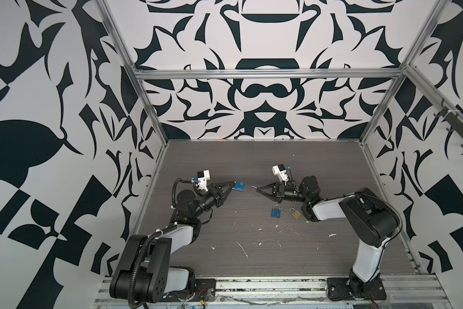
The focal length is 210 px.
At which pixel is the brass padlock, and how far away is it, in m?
(296, 214), 0.947 m
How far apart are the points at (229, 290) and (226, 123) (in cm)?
80.9
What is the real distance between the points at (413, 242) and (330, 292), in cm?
47.2
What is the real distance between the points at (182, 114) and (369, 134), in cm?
107.1
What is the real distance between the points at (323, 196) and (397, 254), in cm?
41.1
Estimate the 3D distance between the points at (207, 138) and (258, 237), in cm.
68.1
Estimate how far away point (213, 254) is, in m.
0.85
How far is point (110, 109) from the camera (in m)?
0.82
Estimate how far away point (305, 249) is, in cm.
85.5
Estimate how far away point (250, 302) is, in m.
0.73
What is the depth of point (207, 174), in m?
0.80
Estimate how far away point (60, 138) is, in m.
0.60
